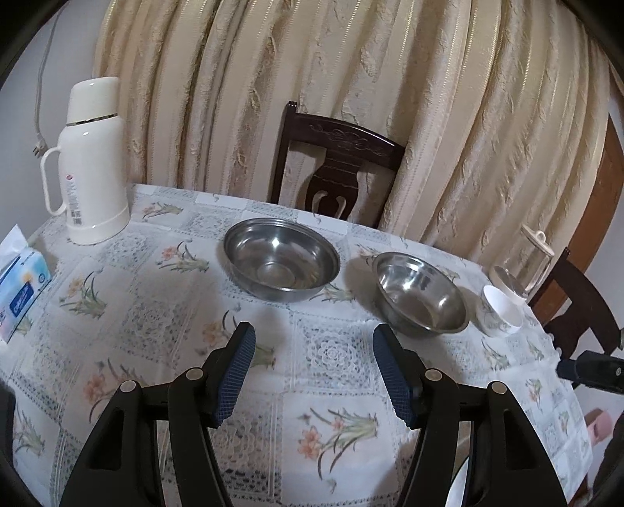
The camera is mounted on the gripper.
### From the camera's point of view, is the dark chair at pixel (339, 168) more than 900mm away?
No.

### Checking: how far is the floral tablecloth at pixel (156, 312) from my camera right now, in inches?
It's 8.6in away.

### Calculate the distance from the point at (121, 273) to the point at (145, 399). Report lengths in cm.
Estimated: 25.8cm.

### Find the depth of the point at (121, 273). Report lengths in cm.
Maybe 23.4cm.

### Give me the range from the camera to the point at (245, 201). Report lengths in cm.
It's about 43.9cm away.

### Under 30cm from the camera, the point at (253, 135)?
No.

